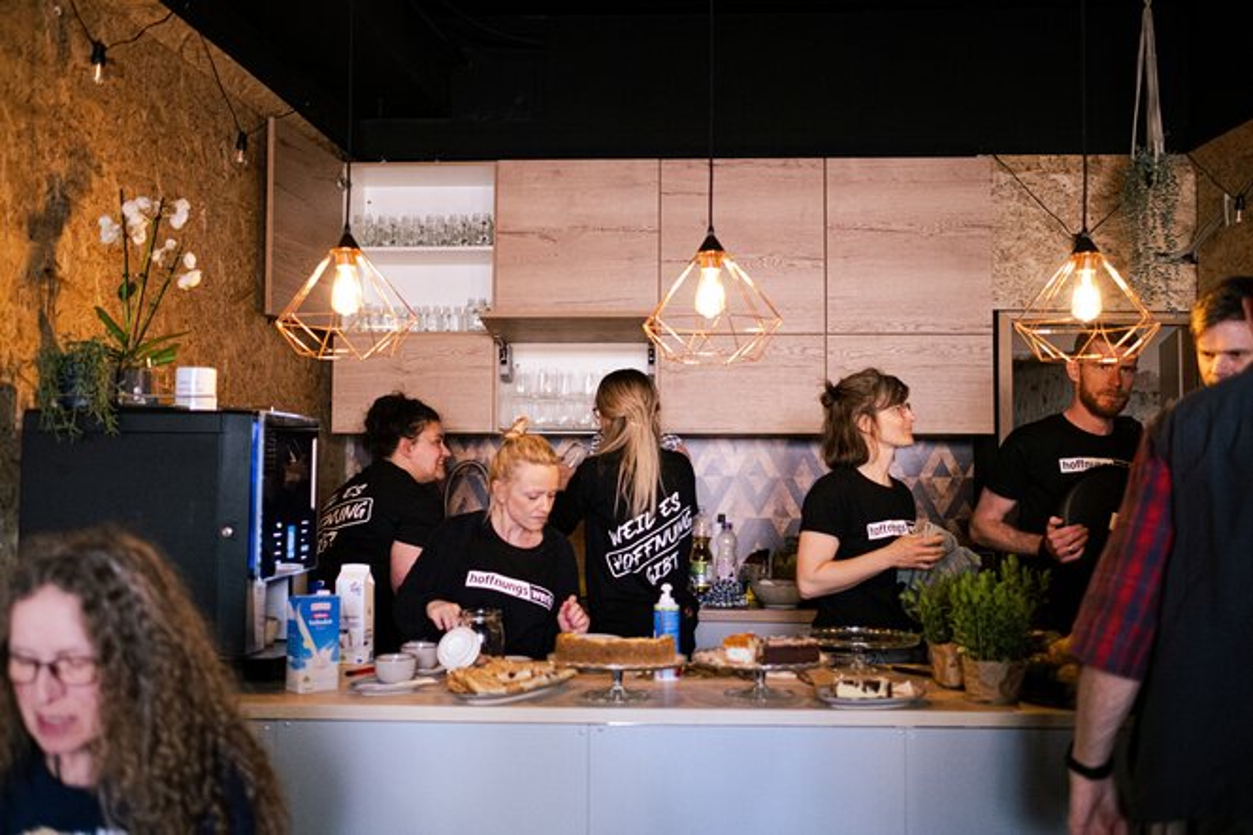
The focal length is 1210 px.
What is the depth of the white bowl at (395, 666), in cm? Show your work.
Opposite edges: (373, 668), (416, 668)
Real size ≈ 9.9 cm
Size in the image = 416 - 373 = 43 px
Depth = focal length · real size / size in the image = 1210 · 9.9 / 43 = 278.6 cm
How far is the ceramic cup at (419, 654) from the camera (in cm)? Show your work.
Opposite edges: (400, 650), (436, 650)
Real size ≈ 9.0 cm
Size in the image = 436 - 400 = 36 px
Depth = focal length · real size / size in the image = 1210 · 9.0 / 36 = 302.5 cm
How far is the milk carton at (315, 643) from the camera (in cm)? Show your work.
Opposite edges: (312, 594), (312, 693)
Real size ≈ 22.3 cm
Size in the image = 693 - 594 = 99 px
Depth = focal length · real size / size in the image = 1210 · 22.3 / 99 = 272.6 cm
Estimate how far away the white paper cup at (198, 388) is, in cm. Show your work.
Opposite edges: (174, 387), (218, 387)
Real size ≈ 10.7 cm
Size in the image = 218 - 174 = 44 px
Depth = focal length · real size / size in the image = 1210 · 10.7 / 44 = 294.2 cm
